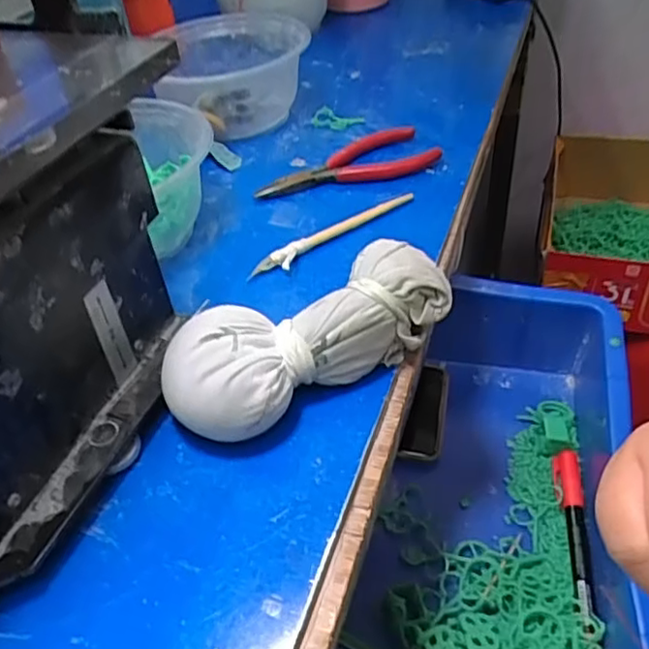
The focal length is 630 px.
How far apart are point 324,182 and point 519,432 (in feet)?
0.72

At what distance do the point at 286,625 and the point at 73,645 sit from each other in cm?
7.4

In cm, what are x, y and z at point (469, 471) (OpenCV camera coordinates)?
(9.6, 9.7, 42.0)

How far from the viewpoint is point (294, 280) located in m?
0.35

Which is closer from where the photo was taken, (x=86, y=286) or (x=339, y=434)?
(x=86, y=286)

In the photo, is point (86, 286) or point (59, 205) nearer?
point (59, 205)

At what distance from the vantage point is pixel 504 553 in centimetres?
37.8

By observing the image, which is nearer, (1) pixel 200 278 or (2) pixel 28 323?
(2) pixel 28 323

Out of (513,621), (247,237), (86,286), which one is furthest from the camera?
(247,237)

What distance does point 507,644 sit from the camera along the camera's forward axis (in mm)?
338

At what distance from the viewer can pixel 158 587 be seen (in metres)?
0.23

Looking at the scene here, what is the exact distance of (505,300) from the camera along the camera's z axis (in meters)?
0.44

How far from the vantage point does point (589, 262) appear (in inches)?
25.33

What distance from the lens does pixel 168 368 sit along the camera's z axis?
269 mm

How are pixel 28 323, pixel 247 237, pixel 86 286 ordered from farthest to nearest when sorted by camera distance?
pixel 247 237
pixel 86 286
pixel 28 323

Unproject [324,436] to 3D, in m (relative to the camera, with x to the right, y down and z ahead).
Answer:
(0.000, 0.049, 0.277)

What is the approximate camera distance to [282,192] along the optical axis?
0.42 metres

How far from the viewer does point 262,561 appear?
0.24 metres

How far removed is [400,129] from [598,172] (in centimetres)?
46.6

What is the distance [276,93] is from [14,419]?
1.120 ft

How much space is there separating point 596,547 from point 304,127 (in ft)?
1.16

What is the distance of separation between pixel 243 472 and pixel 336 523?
4.6cm

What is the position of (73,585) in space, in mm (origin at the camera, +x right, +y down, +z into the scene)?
(-93, 97, 236)
